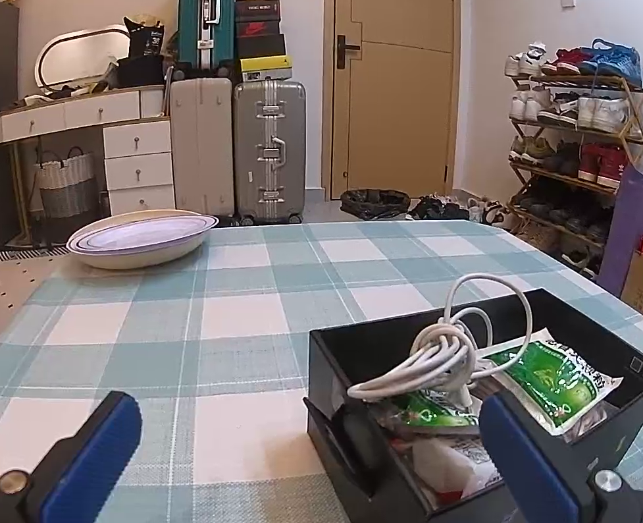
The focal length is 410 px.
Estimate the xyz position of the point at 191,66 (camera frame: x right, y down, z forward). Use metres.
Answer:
(-0.617, -0.947, 1.719)

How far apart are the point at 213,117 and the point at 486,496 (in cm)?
193.7

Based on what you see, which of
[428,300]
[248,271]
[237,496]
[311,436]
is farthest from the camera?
[248,271]

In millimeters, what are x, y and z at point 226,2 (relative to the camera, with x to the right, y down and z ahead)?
(-452, -1271, 1645)

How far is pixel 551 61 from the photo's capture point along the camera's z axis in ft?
4.769

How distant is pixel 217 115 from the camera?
70.69 inches

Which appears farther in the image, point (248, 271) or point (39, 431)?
point (248, 271)

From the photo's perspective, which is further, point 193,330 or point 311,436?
point 193,330

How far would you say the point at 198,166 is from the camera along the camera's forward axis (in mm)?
1872

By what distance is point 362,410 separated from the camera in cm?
15.1

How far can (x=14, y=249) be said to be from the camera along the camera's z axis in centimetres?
173.5

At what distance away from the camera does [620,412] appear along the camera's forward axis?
0.454 feet

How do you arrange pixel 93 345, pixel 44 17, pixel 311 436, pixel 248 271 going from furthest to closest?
pixel 44 17, pixel 248 271, pixel 93 345, pixel 311 436

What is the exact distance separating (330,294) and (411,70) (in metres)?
2.422

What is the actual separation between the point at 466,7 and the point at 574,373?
2.843 meters

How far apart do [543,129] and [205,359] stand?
2.076m

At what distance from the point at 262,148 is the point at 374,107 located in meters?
0.938

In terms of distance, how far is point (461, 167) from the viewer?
266.0 centimetres

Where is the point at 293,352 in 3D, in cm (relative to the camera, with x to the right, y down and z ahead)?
(-2.2, 7.1, 31.4)

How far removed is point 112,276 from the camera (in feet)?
1.404

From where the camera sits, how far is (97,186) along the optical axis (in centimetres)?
190.2

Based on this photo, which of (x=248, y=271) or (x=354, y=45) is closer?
(x=248, y=271)

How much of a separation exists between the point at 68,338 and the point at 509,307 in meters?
0.358
